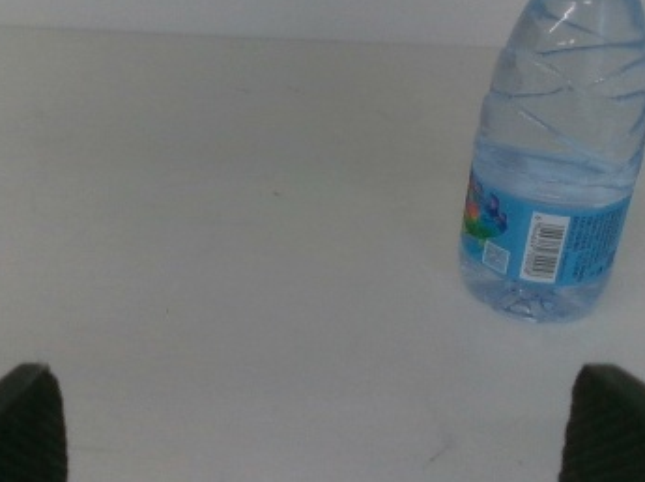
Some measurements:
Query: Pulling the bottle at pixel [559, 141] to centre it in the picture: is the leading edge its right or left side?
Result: left
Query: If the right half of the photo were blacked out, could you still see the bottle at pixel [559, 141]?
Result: no
